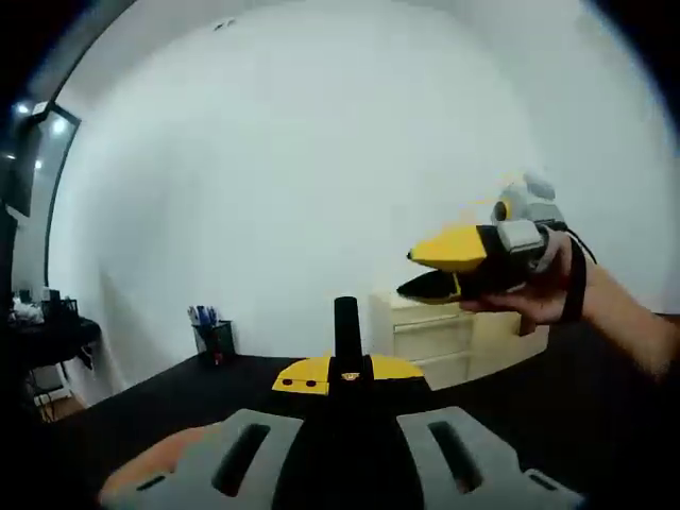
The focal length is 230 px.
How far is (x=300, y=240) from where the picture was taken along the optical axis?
0.515 meters

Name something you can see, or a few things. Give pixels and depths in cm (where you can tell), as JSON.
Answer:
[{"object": "black table", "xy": [159, 398]}, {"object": "pen holder", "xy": [213, 335], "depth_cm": 40.9}, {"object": "cream drawer cabinet", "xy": [425, 335], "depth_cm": 29.5}]

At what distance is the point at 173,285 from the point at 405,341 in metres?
0.610

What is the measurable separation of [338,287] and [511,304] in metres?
0.385

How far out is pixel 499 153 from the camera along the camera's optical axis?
0.541 m

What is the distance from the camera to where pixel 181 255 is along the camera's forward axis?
50.9 cm

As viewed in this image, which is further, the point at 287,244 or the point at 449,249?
the point at 287,244

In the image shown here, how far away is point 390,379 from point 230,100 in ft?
2.756

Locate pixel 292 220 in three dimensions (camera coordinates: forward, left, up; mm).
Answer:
(519, 123, 82)

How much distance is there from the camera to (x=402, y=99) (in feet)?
1.803

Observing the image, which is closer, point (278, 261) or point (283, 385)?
point (283, 385)

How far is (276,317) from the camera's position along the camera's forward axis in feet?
1.644

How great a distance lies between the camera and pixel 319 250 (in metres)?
0.514

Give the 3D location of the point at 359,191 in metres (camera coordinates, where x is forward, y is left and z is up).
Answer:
(0.525, -0.036, 0.152)

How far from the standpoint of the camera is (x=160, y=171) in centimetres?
52.8

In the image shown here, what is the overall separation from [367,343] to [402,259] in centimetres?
21.3

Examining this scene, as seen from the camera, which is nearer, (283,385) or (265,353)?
(283,385)

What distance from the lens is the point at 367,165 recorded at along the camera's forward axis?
1.741 feet
